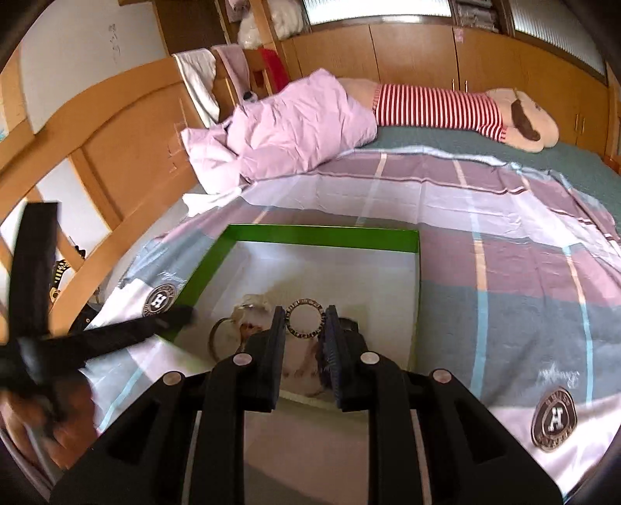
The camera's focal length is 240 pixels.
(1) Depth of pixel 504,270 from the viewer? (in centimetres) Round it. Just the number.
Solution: 26
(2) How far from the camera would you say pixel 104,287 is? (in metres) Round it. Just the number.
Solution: 0.42
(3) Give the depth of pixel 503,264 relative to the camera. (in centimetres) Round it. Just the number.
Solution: 26
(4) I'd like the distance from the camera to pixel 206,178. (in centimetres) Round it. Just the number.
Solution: 54
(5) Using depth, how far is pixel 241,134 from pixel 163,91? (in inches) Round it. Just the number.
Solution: 11
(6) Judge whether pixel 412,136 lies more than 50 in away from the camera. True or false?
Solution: False.
